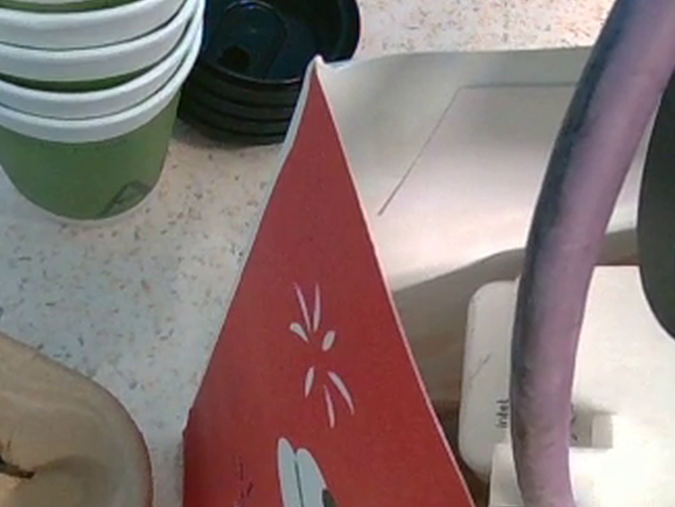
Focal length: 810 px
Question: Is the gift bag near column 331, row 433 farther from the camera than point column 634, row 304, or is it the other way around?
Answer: It would be point column 634, row 304.

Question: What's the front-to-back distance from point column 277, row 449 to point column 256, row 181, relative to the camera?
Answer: 24.1 cm more distance.

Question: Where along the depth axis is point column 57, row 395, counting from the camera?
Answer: I'd estimate 24.5 cm.

